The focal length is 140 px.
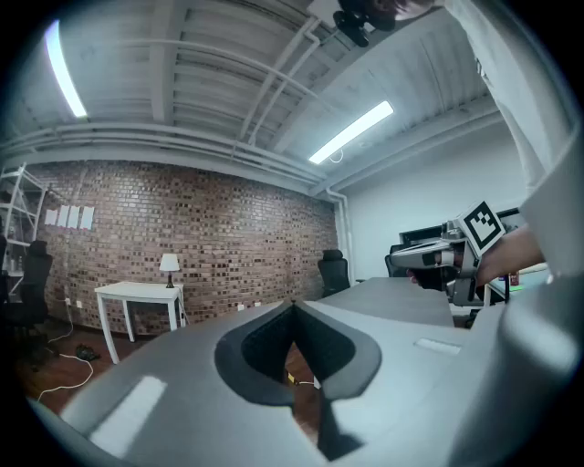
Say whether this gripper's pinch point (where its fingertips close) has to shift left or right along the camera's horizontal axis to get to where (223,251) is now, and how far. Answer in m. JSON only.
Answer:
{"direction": "left", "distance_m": 0.952}

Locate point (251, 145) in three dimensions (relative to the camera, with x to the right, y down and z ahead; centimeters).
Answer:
(-56.2, -124.8, 172.4)

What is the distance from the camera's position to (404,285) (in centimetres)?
95.7

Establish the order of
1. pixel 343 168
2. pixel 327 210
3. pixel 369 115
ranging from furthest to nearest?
pixel 327 210 > pixel 343 168 > pixel 369 115

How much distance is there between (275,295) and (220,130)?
279.3cm

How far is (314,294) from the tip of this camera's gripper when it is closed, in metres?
2.72

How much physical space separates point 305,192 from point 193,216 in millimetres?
2127

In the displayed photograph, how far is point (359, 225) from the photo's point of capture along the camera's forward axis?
273.9cm

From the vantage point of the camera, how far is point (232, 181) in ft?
6.65

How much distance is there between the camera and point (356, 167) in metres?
2.09

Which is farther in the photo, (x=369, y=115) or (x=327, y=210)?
(x=327, y=210)

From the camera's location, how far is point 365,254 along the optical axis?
2.58 metres

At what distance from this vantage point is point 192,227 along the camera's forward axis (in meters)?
1.61

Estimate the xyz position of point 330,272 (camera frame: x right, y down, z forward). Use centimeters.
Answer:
(61.7, 61.0, 204.0)

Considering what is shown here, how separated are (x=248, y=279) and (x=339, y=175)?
2356 mm

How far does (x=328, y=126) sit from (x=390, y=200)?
1713 mm

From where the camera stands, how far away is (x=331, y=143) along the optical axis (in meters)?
1.49

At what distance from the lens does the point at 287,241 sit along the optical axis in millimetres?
2415

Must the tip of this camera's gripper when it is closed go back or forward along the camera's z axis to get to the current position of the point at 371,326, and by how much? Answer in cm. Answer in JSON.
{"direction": "back", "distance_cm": 4.9}

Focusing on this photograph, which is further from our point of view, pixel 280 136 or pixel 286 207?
pixel 286 207

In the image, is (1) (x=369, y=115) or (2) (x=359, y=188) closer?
(1) (x=369, y=115)

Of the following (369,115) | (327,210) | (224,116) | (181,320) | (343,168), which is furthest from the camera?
(327,210)

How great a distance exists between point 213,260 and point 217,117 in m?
2.05

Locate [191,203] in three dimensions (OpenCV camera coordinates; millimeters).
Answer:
(-1378, -404, 1639)

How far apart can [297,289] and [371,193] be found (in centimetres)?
238.1

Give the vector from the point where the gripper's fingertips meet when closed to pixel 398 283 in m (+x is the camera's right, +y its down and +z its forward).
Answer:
(1.032, 0.435, 0.981)

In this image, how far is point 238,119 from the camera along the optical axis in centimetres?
158.1
